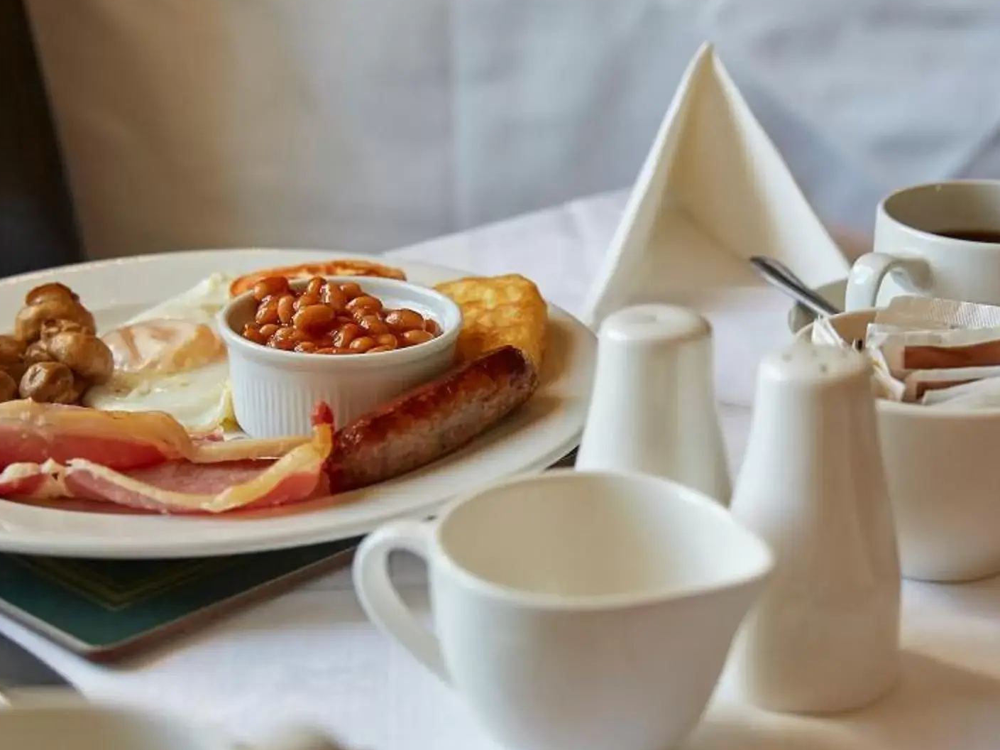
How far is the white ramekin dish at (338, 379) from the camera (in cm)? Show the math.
Opposite edges: (229, 374), (461, 324)
Real size ~ 10.9 cm
Apparent size = sqrt((461 - 229)**2 + (374 - 324)**2) = 237 px
Focal length ~ 1770 px
Distance from the camera = focal length * real size / apparent size = 1770 * 10.9 / 237 = 81.4 cm
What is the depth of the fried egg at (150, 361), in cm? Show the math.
Opposite edges: (210, 274), (209, 430)
Real size ~ 7.8 cm
Apparent size = sqrt((210 - 209)**2 + (430 - 274)**2) = 156 px
Distance from the camera = focal length * real size / apparent size = 1770 * 7.8 / 156 = 88.5 cm
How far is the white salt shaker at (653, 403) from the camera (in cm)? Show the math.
Opposite edges: (657, 303), (657, 476)
Real size ~ 6.5 cm
Apparent size = 476 - 303 = 173 px
Distance from the camera = focal length * real size / apparent size = 1770 * 6.5 / 173 = 66.5 cm
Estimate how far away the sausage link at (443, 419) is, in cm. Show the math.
Opposite edges: (326, 477), (532, 370)
Real size ~ 10.2 cm
Apparent size = sqrt((532 - 326)**2 + (477 - 370)**2) = 232 px
Distance from the camera = focal length * real size / apparent size = 1770 * 10.2 / 232 = 77.8 cm
